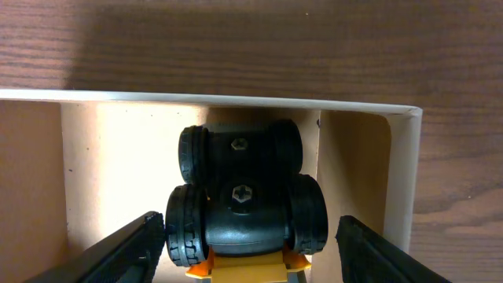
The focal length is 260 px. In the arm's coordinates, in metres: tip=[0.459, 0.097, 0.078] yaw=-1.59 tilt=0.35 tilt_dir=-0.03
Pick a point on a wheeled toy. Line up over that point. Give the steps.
Wheeled toy: at (239, 192)
Going straight down, the gripper lands at: (248, 232)
Offset right in the picture ≈ -0.003 m
Offset up in the picture ≈ 0.014 m
Picture right, in the arm's axes = (cos(yaw), sin(yaw)) = (cos(-1.59), sin(-1.59)) = (-0.019, -1.000)
Picture up, in the arm's axes = (-sin(yaw), cos(yaw)) = (1.000, -0.019)
Move = offset right · picture right + offset up · picture up = -0.003 · (-0.019, -1.000) + 0.014 · (1.000, -0.019) = (0.014, 0.003) m
Goal = tip + move = (0.459, 0.097) + (0.014, 0.003) = (0.473, 0.100) m
Length of the move = √(0.014² + 0.003²) = 0.014 m
Lined up to begin with (within 0.02 m)? 0.014 < 0.02, so yes
